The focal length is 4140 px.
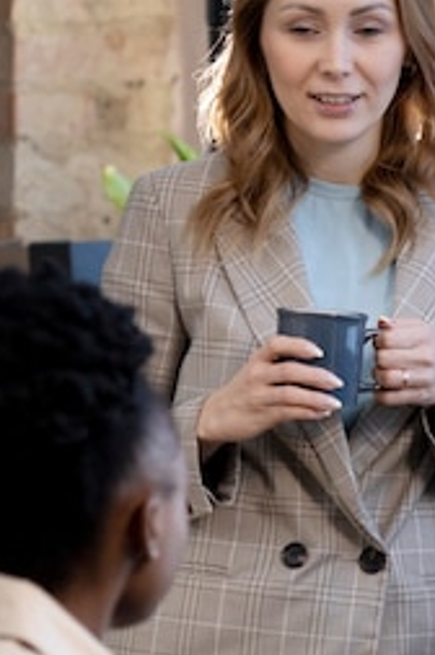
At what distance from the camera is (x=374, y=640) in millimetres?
4064

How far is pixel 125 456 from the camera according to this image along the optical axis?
297 cm

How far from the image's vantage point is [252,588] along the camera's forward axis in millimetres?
4109

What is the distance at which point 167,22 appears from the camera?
676 cm

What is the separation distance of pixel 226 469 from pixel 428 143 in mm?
401

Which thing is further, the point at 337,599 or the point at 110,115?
the point at 110,115

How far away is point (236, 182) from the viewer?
421cm

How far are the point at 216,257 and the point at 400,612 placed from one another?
1.33ft

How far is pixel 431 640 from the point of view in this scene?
4.13 meters

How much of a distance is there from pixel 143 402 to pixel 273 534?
1.14 m

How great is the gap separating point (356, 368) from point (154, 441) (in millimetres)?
962

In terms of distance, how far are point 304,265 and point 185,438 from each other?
0.25m

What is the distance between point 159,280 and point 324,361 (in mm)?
339

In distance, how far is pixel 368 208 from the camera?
4.22 meters

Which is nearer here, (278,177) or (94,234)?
(278,177)

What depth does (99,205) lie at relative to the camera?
263 inches

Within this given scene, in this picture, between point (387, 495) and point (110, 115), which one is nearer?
point (387, 495)

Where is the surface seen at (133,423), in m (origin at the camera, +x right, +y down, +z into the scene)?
(-0.06, 0.07, 2.98)

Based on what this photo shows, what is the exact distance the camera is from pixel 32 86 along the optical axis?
6596 mm

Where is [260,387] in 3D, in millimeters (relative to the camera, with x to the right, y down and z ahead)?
(41, 56, 3930)

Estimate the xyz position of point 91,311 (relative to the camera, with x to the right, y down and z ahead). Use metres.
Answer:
(-0.09, -0.01, 3.00)
